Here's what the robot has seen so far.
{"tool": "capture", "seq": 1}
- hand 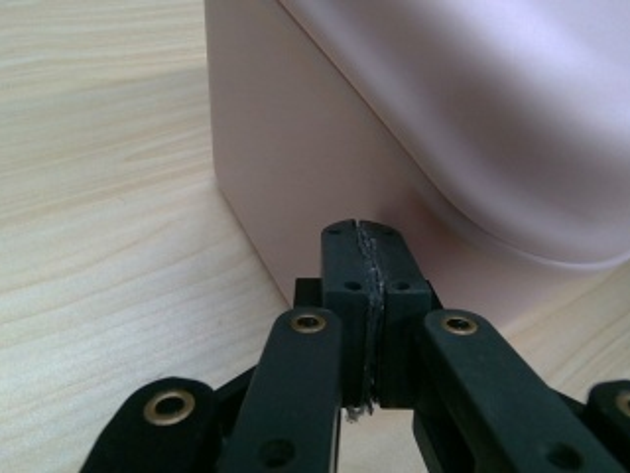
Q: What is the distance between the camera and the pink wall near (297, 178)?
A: Around 14.0 cm
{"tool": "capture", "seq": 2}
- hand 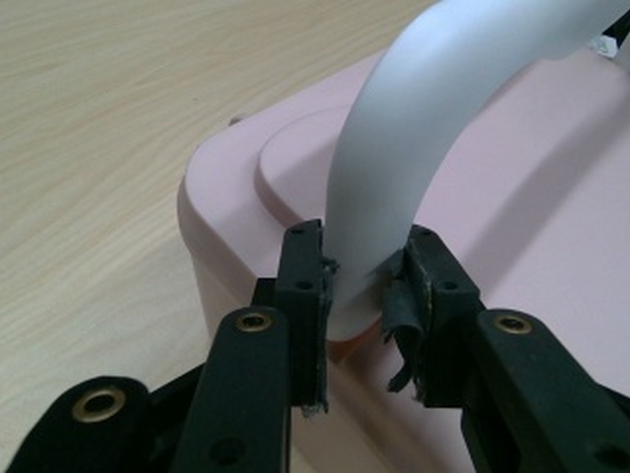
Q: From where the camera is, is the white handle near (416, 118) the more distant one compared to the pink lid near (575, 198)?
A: No
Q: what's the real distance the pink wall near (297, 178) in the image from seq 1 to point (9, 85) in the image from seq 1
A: Around 21.0 cm
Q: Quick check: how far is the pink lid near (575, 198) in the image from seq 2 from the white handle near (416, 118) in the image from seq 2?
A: Around 12.4 cm
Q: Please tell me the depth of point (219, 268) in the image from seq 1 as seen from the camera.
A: Around 20.2 cm
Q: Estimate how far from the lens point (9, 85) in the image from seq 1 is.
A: Around 24.4 cm
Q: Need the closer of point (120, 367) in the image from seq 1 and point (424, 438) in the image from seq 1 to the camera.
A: Point (424, 438) in the image from seq 1
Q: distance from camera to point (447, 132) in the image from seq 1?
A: Around 7.5 cm
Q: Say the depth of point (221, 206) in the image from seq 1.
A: Around 22.2 cm
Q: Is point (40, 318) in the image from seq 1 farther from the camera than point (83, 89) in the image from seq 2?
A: No
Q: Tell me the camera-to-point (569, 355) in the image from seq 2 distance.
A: Around 6.2 cm
